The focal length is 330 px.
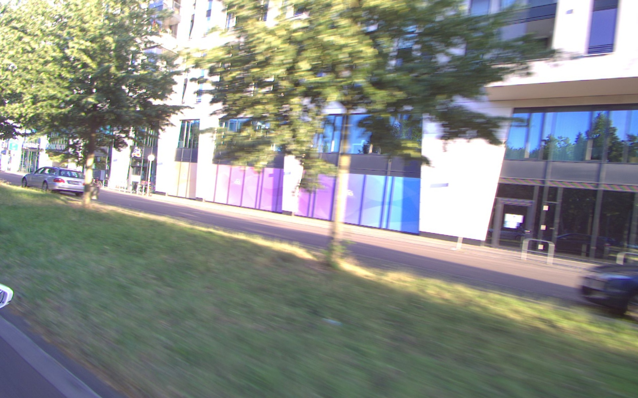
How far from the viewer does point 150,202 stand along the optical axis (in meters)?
22.2

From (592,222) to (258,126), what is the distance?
51.1ft

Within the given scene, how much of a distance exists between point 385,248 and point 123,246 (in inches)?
335

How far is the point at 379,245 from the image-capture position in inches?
510

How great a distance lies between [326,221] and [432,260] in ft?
37.6

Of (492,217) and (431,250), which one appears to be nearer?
(431,250)

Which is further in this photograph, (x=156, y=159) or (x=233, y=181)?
(x=156, y=159)

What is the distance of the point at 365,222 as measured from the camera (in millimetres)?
20345

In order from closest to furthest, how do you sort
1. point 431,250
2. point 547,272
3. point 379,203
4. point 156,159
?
point 547,272 → point 431,250 → point 379,203 → point 156,159

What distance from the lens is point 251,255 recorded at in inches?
284

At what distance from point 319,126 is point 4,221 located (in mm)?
7170

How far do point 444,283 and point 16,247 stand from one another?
793cm

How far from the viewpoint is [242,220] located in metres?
17.0

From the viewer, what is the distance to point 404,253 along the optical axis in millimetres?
11474

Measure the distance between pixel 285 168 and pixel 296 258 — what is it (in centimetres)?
1700

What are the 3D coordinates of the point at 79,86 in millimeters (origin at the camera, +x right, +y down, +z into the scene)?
(-8461, -4128, 11539)

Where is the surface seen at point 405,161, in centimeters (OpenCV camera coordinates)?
(175, -92, 673)

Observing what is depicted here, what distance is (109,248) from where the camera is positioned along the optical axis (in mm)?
6715

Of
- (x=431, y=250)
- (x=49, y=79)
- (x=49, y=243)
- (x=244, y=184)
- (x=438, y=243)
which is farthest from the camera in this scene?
(x=244, y=184)

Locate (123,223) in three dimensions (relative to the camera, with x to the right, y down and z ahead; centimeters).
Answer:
(-568, 42, 948)

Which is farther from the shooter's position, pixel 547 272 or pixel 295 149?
pixel 547 272

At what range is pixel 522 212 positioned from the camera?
52.8 ft

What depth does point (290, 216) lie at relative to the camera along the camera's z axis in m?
23.1
